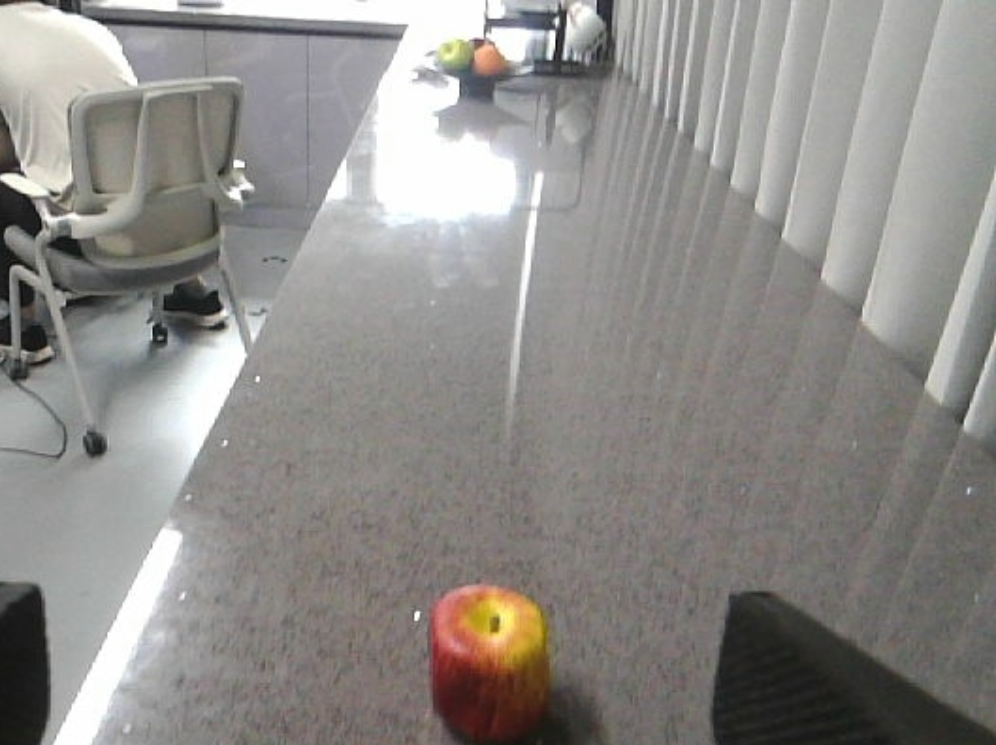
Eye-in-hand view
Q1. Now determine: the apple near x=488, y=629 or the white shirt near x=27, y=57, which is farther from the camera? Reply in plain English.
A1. Of the apple near x=488, y=629 and the white shirt near x=27, y=57, the one with the larger depth is the white shirt.

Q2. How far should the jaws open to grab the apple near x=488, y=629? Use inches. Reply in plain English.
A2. The physical width of the apple near x=488, y=629 comes out to 2 in.

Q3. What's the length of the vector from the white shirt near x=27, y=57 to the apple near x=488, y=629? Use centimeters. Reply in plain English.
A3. The apple near x=488, y=629 lies at a distance from the white shirt near x=27, y=57 of about 224 cm.

